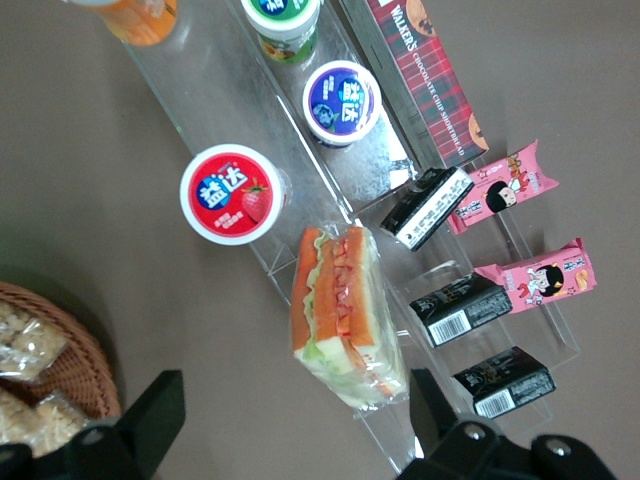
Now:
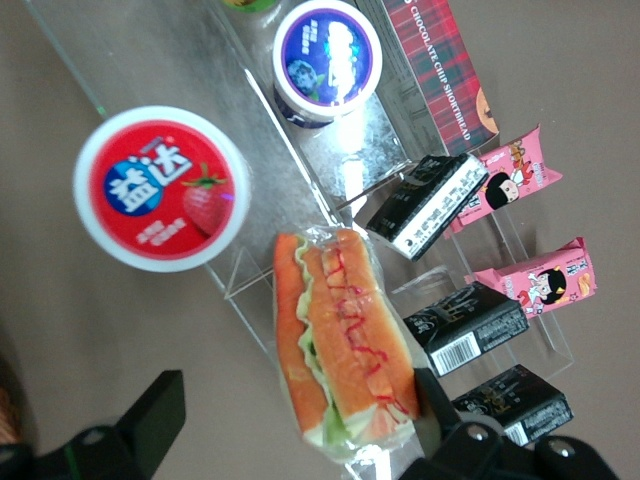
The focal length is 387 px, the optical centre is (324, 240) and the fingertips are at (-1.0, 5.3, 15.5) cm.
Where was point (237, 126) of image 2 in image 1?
[278, 150]
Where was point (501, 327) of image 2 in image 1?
[488, 307]
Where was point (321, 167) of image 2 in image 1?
[344, 178]
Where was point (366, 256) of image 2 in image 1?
[363, 245]
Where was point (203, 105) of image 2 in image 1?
[255, 136]
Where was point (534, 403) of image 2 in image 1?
[520, 374]
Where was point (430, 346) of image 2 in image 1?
[428, 320]
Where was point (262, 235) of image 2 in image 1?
[295, 229]
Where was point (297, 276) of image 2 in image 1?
[313, 257]
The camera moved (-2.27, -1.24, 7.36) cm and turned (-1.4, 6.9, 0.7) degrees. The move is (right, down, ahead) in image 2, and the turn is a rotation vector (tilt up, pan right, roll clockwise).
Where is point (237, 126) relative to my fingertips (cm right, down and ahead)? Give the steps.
In image 1: (278, 150)
Lens distortion: small
With the camera's turn undone = (278, 150) rotated by (1.4, -6.9, -0.7) degrees = (228, 139)
Parallax in y = 139 - 126 = 13 px
Pixels from centre = 139 - 240 = -101 px
Depth = (focal length · move down - pixels from centre · move ahead) / parallax = (387 · (-1.24) - (-101) · 7.36) / 13 = (-479.88 - (-743.36)) / 13 = 263.48 / 13 = 20.3 cm
Right of the camera = (x - centre x) · depth / focal length = (237 - 324) · 20.3 / 387 = -4.6 cm
Down from the camera = (y - centre y) · depth / focal length = (126 - 240) · 20.3 / 387 = -6.0 cm
Offset = (right, down, depth) - fingertips = (-4.6, -6.0, 20.3) - (-1.0, 5.3, 15.5) = (-3.6, -11.3, 4.8) cm
Would closing now pinch that exact spot? no
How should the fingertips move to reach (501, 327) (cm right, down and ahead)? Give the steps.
In image 1: (488, 307)
Lens distortion: small
With the camera's turn undone = (488, 307) rotated by (1.4, -6.9, -0.7) degrees = (436, 293)
Parallax in x = 436 - 501 = -65 px
Pixels from centre = 436 - 324 = 112 px
Depth = (focal length · move right - pixels from centre · move ahead) / parallax = (387 · (-2.27) - 112 · 7.36) / (-65) = (-878.49 - 824.32) / (-65) = -1702.81 / (-65) = 26.2 cm
Right of the camera = (x - centre x) · depth / focal length = (501 - 324) · 26.2 / 387 = 12.0 cm
Down from the camera = (y - centre y) · depth / focal length = (327 - 240) · 26.2 / 387 = 5.9 cm
Offset = (right, down, depth) - fingertips = (12.0, 5.9, 26.2) - (-1.0, 5.3, 15.5) = (13.0, 0.6, 10.7) cm
Would closing now pinch that exact spot? no
